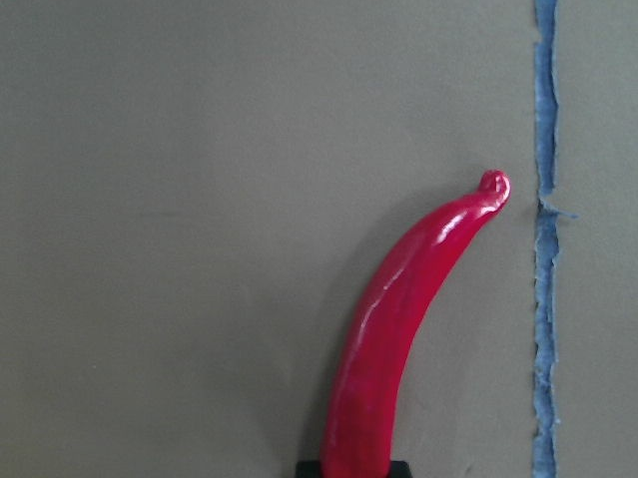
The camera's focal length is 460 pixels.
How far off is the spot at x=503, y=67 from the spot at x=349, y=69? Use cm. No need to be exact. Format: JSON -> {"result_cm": 6}
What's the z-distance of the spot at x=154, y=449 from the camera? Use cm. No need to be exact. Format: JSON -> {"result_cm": 17}
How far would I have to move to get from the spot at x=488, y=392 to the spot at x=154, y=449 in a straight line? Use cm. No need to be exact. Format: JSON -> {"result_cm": 12}
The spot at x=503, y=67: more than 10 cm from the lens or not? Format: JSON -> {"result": true}
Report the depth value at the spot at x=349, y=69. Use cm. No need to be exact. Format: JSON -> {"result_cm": 18}
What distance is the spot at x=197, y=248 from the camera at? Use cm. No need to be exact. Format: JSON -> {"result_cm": 17}
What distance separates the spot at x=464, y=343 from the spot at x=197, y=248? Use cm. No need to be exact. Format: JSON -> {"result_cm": 10}
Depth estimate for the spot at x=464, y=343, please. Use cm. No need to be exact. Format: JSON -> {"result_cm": 17}
